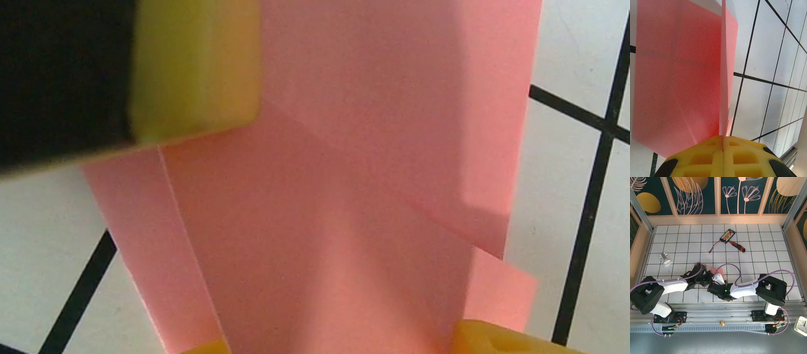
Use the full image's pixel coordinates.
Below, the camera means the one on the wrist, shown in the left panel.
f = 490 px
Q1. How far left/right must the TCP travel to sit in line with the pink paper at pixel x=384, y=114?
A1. right by 4 mm

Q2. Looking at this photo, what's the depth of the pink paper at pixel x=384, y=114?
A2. 116 mm

